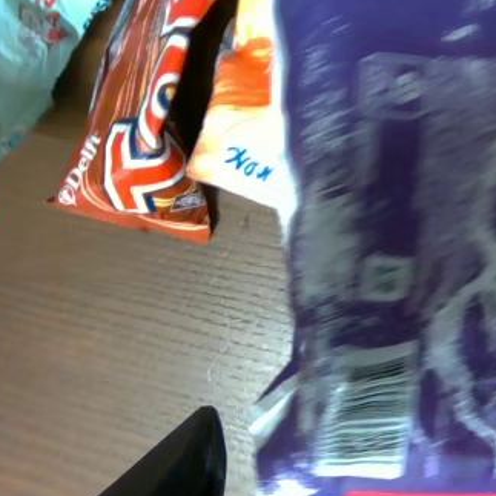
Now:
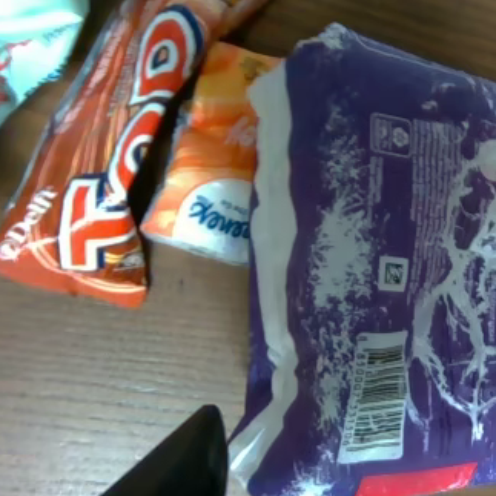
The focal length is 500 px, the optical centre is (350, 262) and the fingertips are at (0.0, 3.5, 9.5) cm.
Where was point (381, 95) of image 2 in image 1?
[387, 25]
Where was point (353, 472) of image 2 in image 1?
[337, 484]
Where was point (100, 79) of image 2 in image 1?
[145, 2]
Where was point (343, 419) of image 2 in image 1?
[317, 435]
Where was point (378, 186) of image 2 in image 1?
[370, 161]
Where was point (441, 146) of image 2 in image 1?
[475, 97]
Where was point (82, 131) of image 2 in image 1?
[127, 67]
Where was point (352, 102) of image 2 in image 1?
[341, 39]
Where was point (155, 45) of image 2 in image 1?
out of view
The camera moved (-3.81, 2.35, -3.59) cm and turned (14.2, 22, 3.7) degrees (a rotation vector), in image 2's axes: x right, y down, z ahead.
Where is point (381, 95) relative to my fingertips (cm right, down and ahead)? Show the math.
Match in image 1: (387, 25)
Lens distortion: small
With the camera's turn undone = (387, 25) rotated by (-14.2, -22, -3.7) degrees = (183, 161)
Shift in x = 183 - 381 = -198 px
Pixels from centre = 183 - 350 = -167 px
Depth = (focal length * move right - pixels from centre * move ahead) / shift = (500 * (-3.81) - (-167) * (-3.59)) / (-198) = (-1905 - 599.53) / (-198) = -2504.53 / (-198) = 12.6 cm
Right of the camera = (x - centre x) * depth / focal length = (381 - 350) * 12.6 / 500 = 0.8 cm
Down from the camera = (y - centre y) * depth / focal length = (95 - 262) * 12.6 / 500 = -4.2 cm
From the fingertips = (right, down, depth) - fingertips = (0.8, -4.2, 12.6) - (0.0, 3.5, 9.5) = (0.8, -7.7, 3.1) cm
Would closing now pinch that exact spot? no
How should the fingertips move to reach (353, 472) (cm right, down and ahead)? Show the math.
Match in image 1: (337, 484)
Lens distortion: small
With the camera's turn undone = (337, 484) rotated by (-14.2, -22, -3.7) degrees = (135, 695)
Shift in y = 695 - 472 = 223 px
Pixels from centre = 695 - 262 = 433 px
Depth = (focal length * move down - pixels from centre * move ahead) / shift = (500 * 2.35 - 433 * (-3.59)) / 223 = (1175 - (-1554.47)) / 223 = 2729.47 / 223 = 12.2 cm
Right of the camera = (x - centre x) * depth / focal length = (353 - 350) * 12.2 / 500 = 0.1 cm
Down from the camera = (y - centre y) * depth / focal length = (472 - 262) * 12.2 / 500 = 5.1 cm
From the fingertips = (right, down, depth) - fingertips = (0.1, 5.1, 12.2) - (0.0, 3.5, 9.5) = (0.1, 1.6, 2.7) cm
Would closing now pinch that exact spot? no
